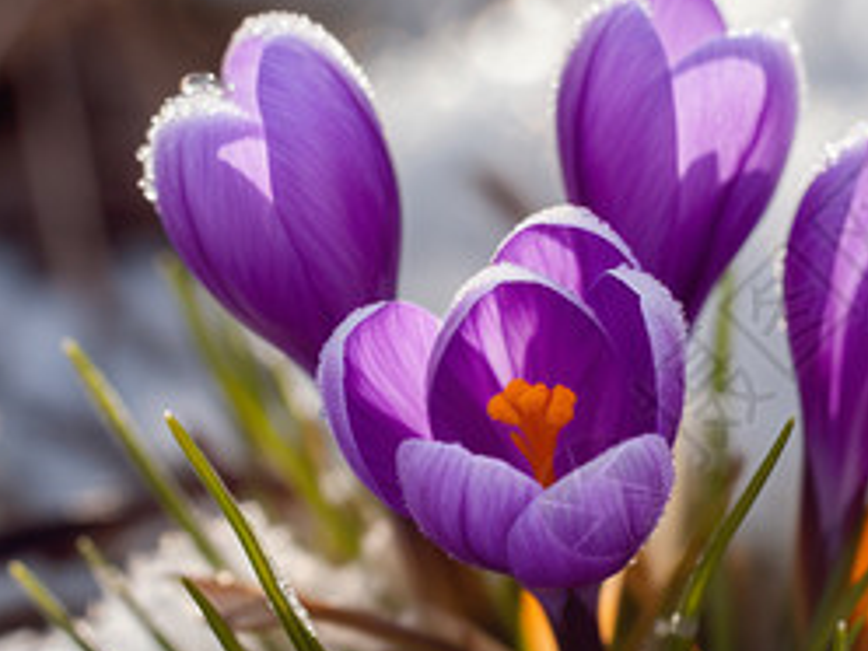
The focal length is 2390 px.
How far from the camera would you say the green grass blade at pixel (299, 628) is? Close to 30.7 centimetres.
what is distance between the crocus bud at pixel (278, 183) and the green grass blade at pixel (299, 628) Straight line: 5.8 centimetres.
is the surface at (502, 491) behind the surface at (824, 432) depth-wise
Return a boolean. false
